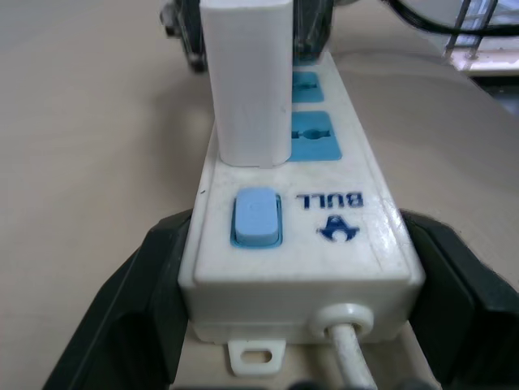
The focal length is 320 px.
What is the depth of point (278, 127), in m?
0.090
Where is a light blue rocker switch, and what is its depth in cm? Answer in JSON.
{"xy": [256, 217], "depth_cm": 7.8}
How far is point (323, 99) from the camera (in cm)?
12.9
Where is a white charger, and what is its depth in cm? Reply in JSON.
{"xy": [248, 81], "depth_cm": 7.9}
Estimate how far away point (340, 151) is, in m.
0.101
